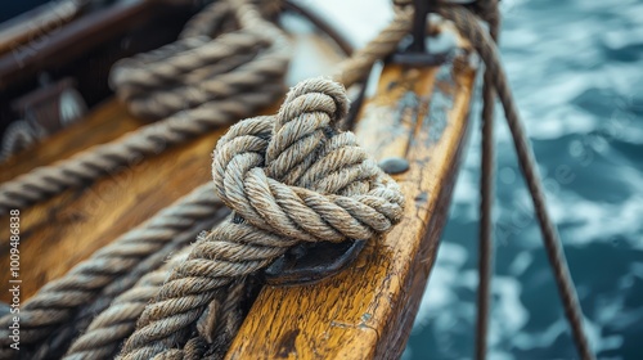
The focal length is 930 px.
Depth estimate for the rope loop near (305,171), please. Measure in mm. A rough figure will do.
734
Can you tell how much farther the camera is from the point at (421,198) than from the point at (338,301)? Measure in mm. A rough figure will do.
118
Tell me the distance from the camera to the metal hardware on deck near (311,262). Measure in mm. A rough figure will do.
745
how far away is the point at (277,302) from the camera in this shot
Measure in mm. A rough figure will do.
732
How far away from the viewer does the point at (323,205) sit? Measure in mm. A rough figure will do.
709
